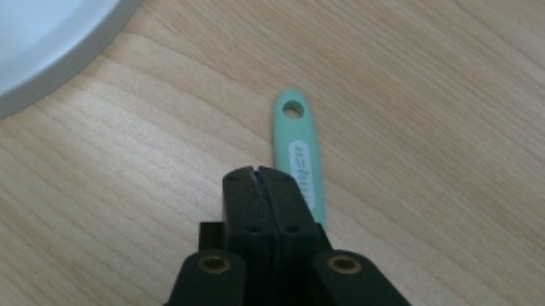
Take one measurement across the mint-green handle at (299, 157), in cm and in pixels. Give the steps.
Physical size ≈ 1.5 cm
Endpoints: (275, 160), (319, 156)
Size in the image = √((319 − 275)² + (160 − 156)²) = 44 px
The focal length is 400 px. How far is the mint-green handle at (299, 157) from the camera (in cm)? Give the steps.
Distance from the camera = focal length × physical size ÷ size in the image = 400 × 1.5 ÷ 44 = 13.6 cm
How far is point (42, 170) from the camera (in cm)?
13.8
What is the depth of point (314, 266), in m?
0.072
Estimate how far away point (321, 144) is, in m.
0.143
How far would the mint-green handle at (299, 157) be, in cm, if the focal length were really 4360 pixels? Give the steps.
Distance from the camera = focal length × physical size ÷ size in the image = 4360 × 1.5 ÷ 44 = 148.6 cm
